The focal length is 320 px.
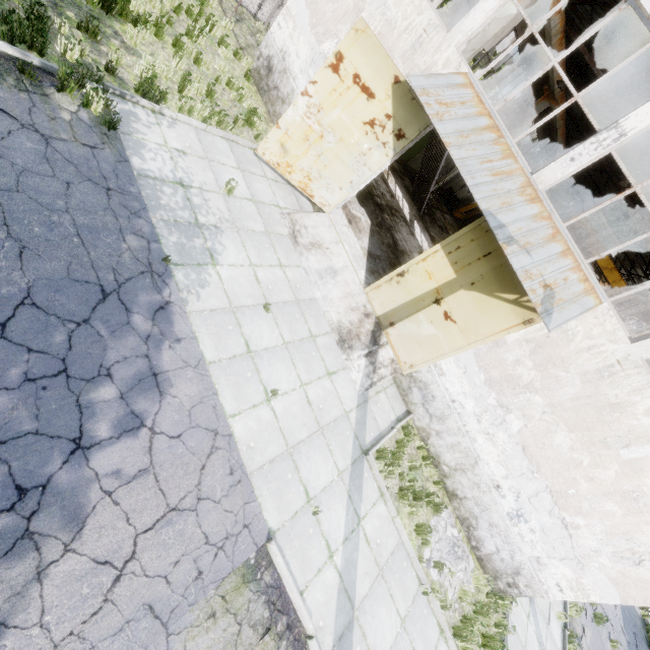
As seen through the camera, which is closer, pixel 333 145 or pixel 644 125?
pixel 644 125

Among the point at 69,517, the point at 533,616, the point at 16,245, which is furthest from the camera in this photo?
the point at 533,616

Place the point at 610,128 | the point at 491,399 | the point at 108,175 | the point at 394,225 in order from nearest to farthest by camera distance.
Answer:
the point at 108,175, the point at 610,128, the point at 491,399, the point at 394,225

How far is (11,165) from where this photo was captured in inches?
188

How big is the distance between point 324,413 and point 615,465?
21.0 ft

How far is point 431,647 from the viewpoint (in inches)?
261

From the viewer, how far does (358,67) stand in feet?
24.1

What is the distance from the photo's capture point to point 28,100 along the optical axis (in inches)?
212

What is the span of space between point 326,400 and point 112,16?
10388 mm

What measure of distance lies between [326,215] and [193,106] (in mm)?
4523

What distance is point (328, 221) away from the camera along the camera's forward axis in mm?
10414

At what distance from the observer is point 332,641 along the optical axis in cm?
523

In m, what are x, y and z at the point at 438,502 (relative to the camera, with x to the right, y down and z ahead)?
(3.01, 4.71, 8.63)

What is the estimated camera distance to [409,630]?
6.42 meters

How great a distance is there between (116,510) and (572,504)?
9.29 metres

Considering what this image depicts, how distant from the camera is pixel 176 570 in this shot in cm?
417

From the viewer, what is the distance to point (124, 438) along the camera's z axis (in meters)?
4.36

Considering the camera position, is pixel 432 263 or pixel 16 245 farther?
pixel 432 263

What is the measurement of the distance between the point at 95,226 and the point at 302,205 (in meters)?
6.34

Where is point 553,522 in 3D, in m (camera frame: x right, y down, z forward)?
(5.53, 4.79, 7.88)

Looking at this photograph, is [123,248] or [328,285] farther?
[328,285]

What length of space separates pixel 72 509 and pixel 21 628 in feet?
3.29

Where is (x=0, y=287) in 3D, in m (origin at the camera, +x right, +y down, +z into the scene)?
(-4.09, -0.47, 4.09)
